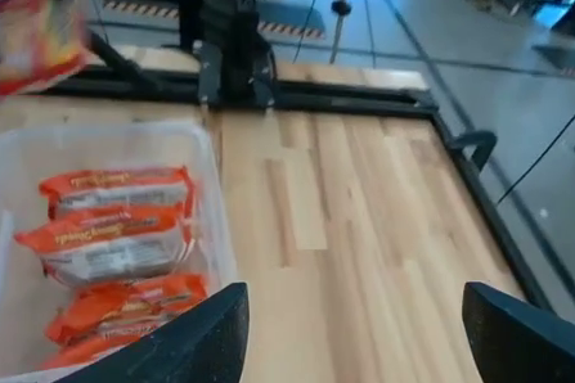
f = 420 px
Query: width of the yellow-red Maruchan packet @ (109, 243)?
A. 44 millimeters
B. 30 millimeters
C. 65 millimeters
Result: C
Query: In this picture, how far from the camera is the yellow-red Maruchan packet @ (109, 243)?
A. 375 millimeters
B. 203 millimeters
C. 694 millimeters
D. 1285 millimeters
Result: A
